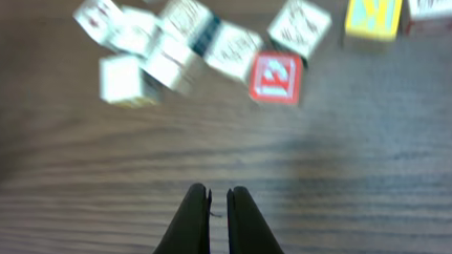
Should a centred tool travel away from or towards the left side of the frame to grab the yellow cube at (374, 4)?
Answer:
Away from
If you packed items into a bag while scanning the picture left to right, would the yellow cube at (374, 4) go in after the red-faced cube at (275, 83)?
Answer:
Yes
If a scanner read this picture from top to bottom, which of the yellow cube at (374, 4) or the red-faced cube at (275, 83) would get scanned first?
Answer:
The yellow cube
